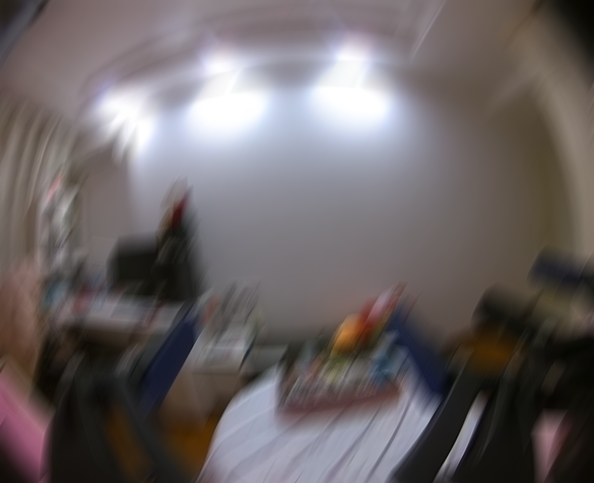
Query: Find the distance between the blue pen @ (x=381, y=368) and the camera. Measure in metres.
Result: About 0.50 m from the camera.
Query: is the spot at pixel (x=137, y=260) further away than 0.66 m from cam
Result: yes
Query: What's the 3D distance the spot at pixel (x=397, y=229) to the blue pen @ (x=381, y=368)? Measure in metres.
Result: Best guess: 1.31 m.
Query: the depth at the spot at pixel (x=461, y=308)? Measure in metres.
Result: Its depth is about 1.60 m.
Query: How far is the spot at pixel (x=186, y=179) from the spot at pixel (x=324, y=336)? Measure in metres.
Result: About 1.57 m apart.
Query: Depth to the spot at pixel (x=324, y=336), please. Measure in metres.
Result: About 1.54 m from the camera.
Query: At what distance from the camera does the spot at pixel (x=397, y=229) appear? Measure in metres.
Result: Its depth is about 1.60 m.
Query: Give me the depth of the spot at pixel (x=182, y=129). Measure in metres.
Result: That's 1.61 m.
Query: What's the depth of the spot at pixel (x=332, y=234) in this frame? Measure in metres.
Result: Looks like 1.59 m.
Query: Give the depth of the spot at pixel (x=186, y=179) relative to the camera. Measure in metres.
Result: Depth: 1.60 m.
